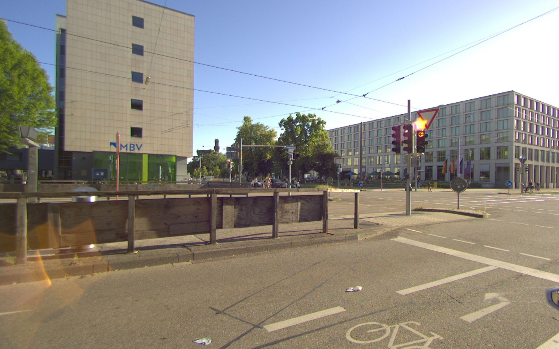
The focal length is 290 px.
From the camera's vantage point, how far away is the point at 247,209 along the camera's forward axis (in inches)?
239

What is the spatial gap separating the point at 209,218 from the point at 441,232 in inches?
246

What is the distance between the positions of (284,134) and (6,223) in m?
63.6

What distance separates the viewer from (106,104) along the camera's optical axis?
34.0 meters

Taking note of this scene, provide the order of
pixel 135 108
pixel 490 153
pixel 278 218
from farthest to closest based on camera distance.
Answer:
pixel 490 153 > pixel 135 108 > pixel 278 218

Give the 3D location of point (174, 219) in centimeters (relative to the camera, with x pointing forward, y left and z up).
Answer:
(532, 199, -77)

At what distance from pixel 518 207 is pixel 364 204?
7.56 m

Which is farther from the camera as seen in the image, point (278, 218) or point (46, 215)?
point (278, 218)

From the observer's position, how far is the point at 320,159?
203 feet

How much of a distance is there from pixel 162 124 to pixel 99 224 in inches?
1397

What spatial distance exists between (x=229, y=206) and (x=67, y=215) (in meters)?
2.68

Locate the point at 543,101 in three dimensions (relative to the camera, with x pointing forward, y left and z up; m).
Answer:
(79.63, -72.78, 20.07)

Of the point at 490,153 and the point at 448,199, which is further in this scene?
the point at 490,153

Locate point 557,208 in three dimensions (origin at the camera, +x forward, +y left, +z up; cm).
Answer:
(1428, -1372, -155)

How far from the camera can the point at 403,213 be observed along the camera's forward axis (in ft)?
36.5

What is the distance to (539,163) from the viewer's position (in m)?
79.4

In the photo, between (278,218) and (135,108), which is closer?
(278,218)

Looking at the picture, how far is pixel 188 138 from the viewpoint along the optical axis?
38.8 m

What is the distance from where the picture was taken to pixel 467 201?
17820mm

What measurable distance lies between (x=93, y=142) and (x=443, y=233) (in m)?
37.1

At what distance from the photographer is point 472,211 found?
11.6m

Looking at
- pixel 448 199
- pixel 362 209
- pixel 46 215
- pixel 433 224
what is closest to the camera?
pixel 46 215

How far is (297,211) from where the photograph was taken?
6.75 meters
